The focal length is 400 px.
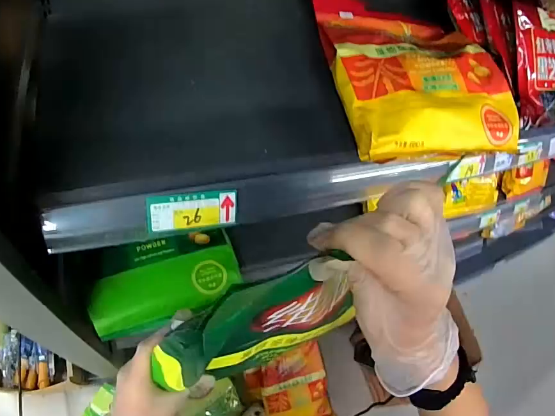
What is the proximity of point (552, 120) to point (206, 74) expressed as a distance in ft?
1.939

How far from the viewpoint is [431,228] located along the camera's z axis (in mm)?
197

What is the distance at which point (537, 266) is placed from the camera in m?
1.615

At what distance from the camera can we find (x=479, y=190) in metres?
0.822

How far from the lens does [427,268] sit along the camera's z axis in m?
0.181

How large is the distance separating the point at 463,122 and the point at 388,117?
9.8 cm

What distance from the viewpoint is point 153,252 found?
569mm

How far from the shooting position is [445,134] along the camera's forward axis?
16.25 inches

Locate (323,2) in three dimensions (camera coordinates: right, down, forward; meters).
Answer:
(0.085, -0.319, 0.562)

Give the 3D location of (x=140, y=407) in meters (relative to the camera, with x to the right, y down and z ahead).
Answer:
(-0.111, 0.178, 0.298)

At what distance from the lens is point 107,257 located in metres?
0.561

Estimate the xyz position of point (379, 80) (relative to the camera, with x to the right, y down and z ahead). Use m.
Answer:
(0.126, -0.146, 0.440)

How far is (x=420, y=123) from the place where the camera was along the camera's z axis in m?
0.413

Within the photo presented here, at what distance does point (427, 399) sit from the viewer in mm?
267
